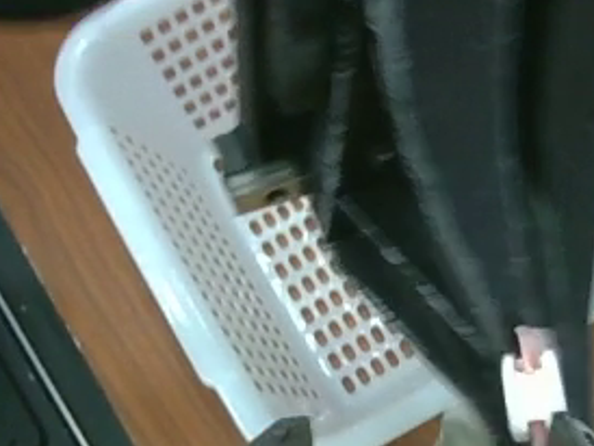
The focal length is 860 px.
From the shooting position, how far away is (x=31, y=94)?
0.589m

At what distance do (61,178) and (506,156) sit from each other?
45.4cm

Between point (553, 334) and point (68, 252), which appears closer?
point (553, 334)

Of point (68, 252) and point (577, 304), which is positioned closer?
point (577, 304)

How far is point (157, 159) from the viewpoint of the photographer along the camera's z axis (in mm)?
490

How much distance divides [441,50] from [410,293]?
0.235 ft

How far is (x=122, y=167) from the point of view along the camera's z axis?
43.6cm

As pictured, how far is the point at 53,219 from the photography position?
552 millimetres

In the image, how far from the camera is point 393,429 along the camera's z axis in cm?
36.5

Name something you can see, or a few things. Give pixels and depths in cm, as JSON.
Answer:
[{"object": "slider", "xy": [530, 388], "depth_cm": 16.2}]

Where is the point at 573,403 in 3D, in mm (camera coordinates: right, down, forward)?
(55, 36, 161)

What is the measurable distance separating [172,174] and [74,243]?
0.290 feet

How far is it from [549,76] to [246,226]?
388mm

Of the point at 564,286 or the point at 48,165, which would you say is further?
the point at 48,165

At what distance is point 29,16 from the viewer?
0.225m

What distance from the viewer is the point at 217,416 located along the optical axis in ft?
1.592

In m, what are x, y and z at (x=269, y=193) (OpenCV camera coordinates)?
(-0.005, -0.006, 0.194)

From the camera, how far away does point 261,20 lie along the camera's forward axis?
0.509ft
